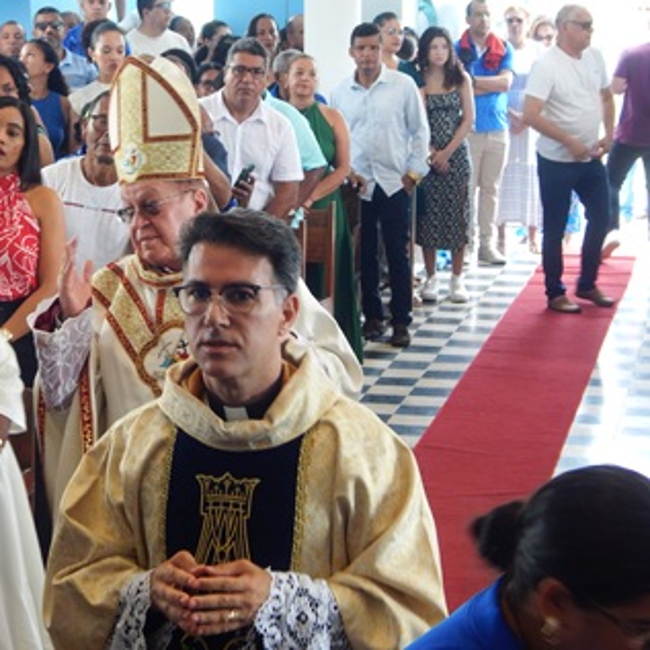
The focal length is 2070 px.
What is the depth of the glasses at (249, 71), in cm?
850.0
